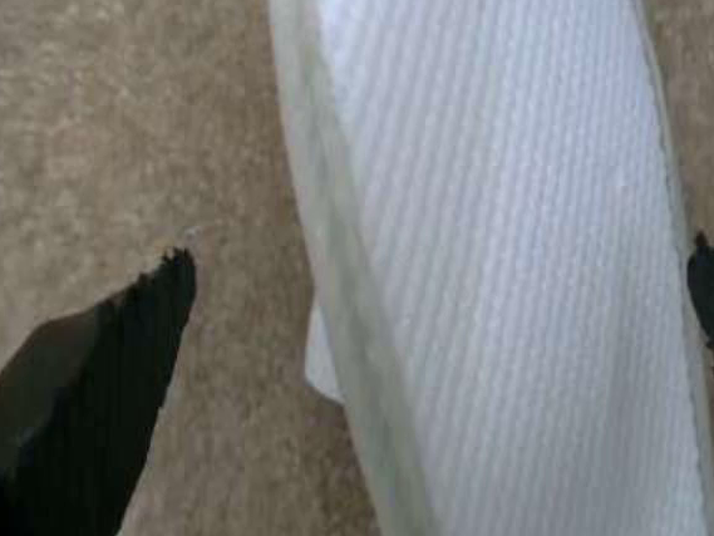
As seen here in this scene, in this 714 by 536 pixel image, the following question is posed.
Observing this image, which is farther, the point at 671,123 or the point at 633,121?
the point at 671,123

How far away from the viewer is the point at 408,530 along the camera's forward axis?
11.1 centimetres

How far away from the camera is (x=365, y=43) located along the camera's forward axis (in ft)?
0.374

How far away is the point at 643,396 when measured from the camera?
0.141 m

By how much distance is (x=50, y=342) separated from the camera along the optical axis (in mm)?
92

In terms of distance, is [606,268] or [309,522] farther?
[309,522]

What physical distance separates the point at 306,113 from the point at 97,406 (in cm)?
5.0

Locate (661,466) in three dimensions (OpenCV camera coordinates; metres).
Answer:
(0.074, 0.036, 0.143)

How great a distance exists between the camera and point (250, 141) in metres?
0.163

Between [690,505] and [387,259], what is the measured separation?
0.321ft

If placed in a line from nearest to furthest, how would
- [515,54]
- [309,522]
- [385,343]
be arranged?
[385,343] < [515,54] < [309,522]

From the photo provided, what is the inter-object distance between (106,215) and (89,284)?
0.045 feet

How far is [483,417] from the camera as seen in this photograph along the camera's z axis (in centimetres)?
11.9

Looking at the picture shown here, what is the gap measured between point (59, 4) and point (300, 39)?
85mm

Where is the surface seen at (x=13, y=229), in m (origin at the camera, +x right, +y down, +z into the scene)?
(-0.086, -0.007, 0.158)

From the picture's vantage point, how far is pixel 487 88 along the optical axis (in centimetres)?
12.6

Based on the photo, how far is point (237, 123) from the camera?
0.535 feet

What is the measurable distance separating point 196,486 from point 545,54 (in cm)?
11.6

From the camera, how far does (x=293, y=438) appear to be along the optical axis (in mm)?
160

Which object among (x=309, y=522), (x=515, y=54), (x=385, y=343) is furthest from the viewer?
(x=309, y=522)

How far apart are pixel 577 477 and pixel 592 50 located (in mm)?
76

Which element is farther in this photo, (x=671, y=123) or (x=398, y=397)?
(x=671, y=123)

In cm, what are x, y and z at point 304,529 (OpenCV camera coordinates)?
(-1.3, 5.1, 15.9)
